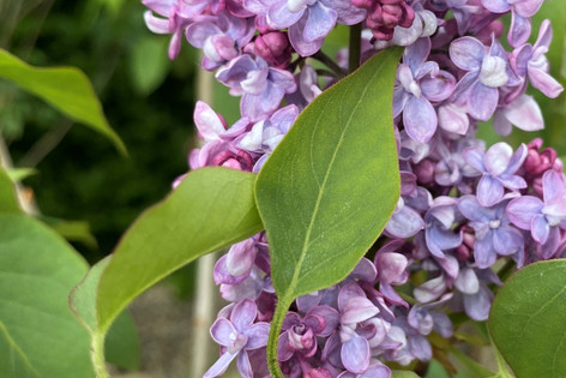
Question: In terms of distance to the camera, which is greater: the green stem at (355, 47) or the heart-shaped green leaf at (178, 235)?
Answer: the green stem

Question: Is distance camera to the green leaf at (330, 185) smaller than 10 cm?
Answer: no

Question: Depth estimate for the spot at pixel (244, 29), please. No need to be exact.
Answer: 26 cm

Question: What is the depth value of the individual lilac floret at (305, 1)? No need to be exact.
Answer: 24 cm

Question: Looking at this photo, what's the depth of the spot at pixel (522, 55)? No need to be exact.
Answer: 25 cm

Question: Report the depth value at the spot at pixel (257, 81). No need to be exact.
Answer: 25 cm

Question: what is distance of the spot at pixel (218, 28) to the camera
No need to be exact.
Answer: 26 cm

